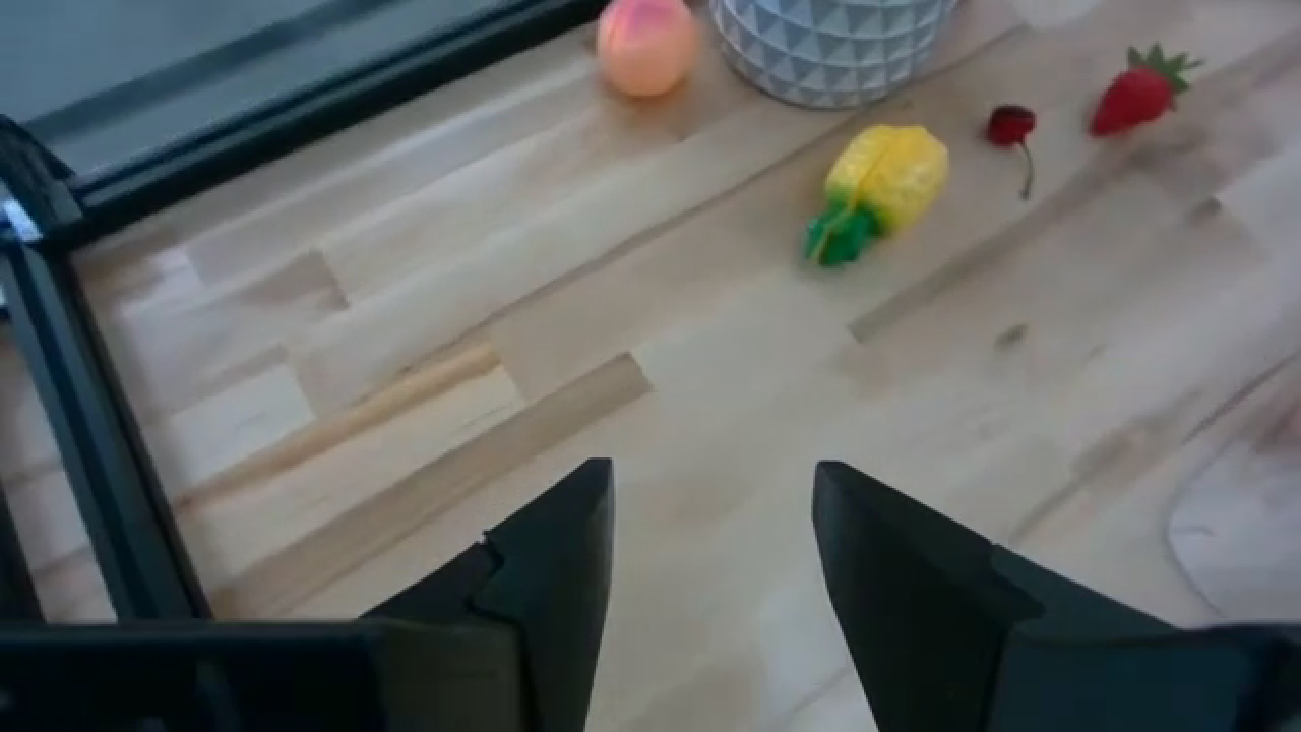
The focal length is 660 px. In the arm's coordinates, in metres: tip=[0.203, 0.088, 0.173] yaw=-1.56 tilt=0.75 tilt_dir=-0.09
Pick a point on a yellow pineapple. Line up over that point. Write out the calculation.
Yellow pineapple: pixel (887, 175)
Spot straight below the gripper: (641, 584)
Error right in the image ≈ 0.108 m
Error up in the image ≈ 0.175 m
Image right, in the arm's axes = (cos(yaw), sin(yaw)) = (cos(-1.56), sin(-1.56)) = (0.011, -1.000)
Image up, in the arm's axes = (-sin(yaw), cos(yaw)) = (1.000, 0.011)
Move = error right · image right + error up · image up = 0.108 · (0.011, -1.000) + 0.175 · (1.000, 0.011) = (0.176, -0.106) m
Goal = tip + move = (0.203, 0.088) + (0.176, -0.106) = (0.379, -0.018) m
Distance to move = √(0.176² + (-0.106)²) = 0.205 m
Already lined up (within 0.02 m)? 0.205 ≥ 0.02, so no
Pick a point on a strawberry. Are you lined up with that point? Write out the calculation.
Strawberry: pixel (1141, 94)
Spot straight below the gripper: (641, 584)
Error right in the image ≈ 0.259 m
Error up in the image ≈ 0.244 m
Image right, in the arm's axes = (cos(yaw), sin(yaw)) = (cos(-1.56), sin(-1.56)) = (0.011, -1.000)
Image up, in the arm's axes = (-sin(yaw), cos(yaw)) = (1.000, 0.011)
Move = error right · image right + error up · image up = 0.259 · (0.011, -1.000) + 0.244 · (1.000, 0.011) = (0.247, -0.256) m
Goal = tip + move = (0.203, 0.088) + (0.247, -0.256) = (0.450, -0.168) m
Distance to move = √(0.247² + (-0.256)²) = 0.356 m
Lined up (within 0.02 m)? 0.356 ≥ 0.02, so no
